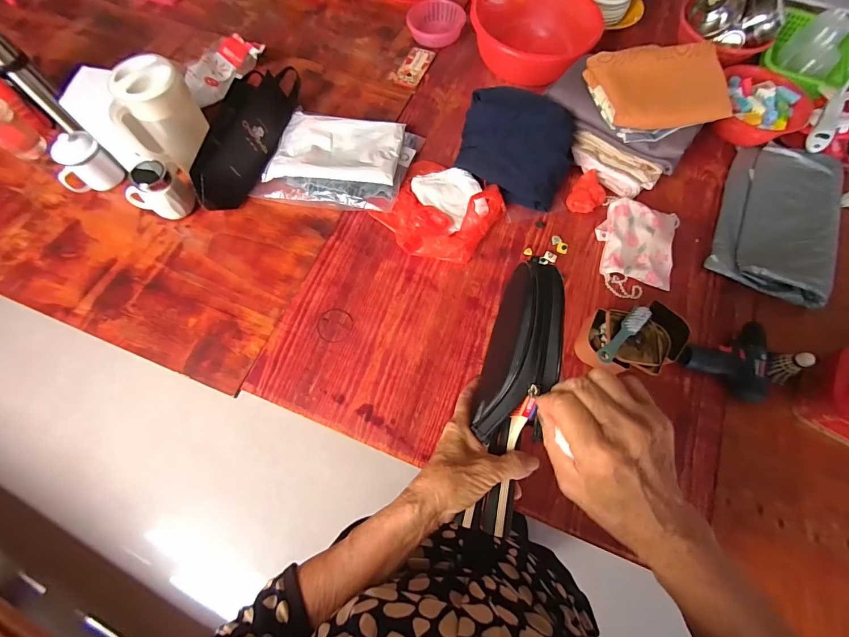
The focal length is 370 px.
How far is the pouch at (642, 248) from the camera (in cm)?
84.5
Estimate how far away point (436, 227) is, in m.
0.829
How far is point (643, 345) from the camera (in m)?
0.705
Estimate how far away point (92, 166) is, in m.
0.815
